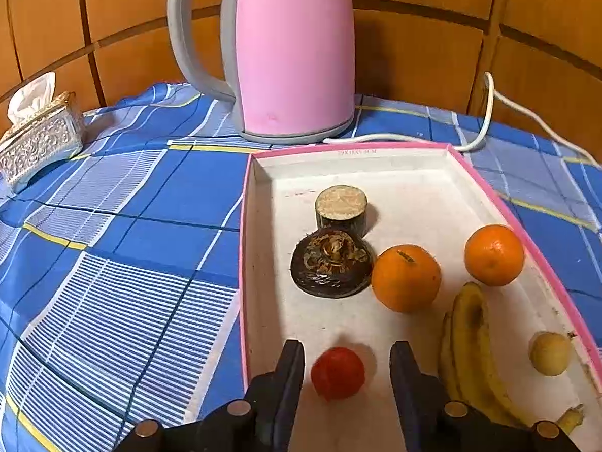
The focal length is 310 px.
Between the banana located at (481, 388) and the small tan fruit located at (552, 349), what's closest to the camera?
=> banana
The red fruit located at (337, 374) — how wide is it in reality? Use cm. Number only.
=> 2.5
Depth reading at the red fruit located at (337, 374)? Use cm. Number only.
=> 13.6
